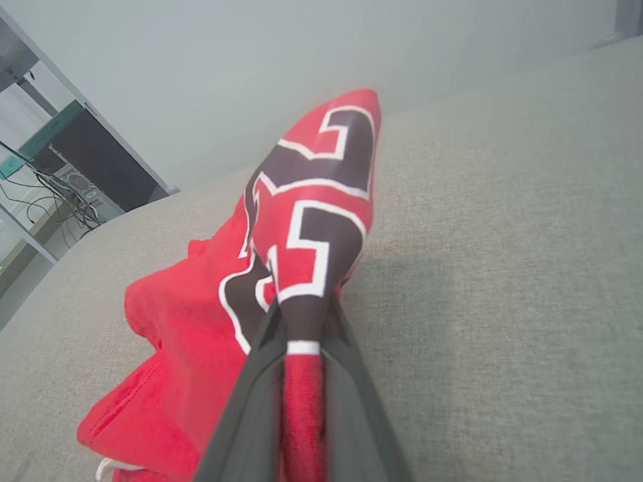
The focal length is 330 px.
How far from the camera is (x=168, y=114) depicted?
0.76 meters

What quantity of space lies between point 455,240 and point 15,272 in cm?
238.3

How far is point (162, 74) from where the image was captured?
693 millimetres

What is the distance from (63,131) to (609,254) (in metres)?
1.59

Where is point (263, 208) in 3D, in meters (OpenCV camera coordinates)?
(-0.018, -0.010, 0.102)

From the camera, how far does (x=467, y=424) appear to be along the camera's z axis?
13.4 cm

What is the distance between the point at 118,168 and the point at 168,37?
1.04 metres

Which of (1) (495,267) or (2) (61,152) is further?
(2) (61,152)

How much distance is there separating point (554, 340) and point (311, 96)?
62.7 cm

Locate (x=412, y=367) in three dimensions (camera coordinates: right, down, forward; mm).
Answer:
(44, 62, 159)

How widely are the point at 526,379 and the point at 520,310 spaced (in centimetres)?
3.2

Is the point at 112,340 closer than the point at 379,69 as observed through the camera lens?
Yes

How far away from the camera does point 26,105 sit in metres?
1.83

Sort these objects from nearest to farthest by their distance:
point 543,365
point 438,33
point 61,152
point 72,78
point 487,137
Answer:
1. point 543,365
2. point 487,137
3. point 438,33
4. point 72,78
5. point 61,152

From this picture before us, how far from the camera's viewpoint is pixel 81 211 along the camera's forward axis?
1293 mm

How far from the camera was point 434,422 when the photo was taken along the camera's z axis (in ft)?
0.46

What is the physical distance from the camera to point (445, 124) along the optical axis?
0.29 metres

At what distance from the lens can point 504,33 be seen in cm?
53.7

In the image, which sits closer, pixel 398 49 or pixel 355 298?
pixel 355 298

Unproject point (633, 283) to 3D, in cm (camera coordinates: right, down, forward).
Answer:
(13.1, 1.8, 14.2)

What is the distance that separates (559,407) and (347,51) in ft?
2.02

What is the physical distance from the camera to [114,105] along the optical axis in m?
0.77

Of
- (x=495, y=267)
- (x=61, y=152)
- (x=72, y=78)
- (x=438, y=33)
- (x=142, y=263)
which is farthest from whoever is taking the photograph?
(x=61, y=152)
